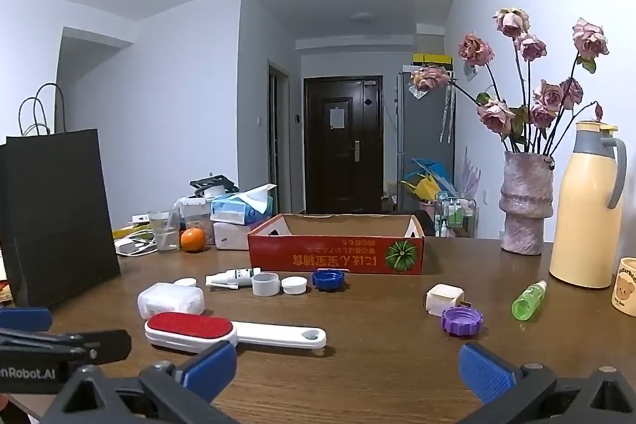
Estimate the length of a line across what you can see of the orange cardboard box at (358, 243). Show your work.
Physical size ≈ 32.1 cm
Edges: (248, 242), (423, 245)
Size in pixels = √((423 − 248)² + (245 − 242)²) = 175 px
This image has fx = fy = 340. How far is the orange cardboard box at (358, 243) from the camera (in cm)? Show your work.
Distance = focal length × physical size / size in pixels = 340 × 32.1 / 175 = 62.4 cm
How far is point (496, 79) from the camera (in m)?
1.599
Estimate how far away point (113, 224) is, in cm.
315.9
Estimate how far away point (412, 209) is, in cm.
324.3
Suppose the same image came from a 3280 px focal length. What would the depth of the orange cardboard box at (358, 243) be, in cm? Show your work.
Distance = focal length × physical size / size in pixels = 3280 × 32.1 / 175 = 601.6 cm
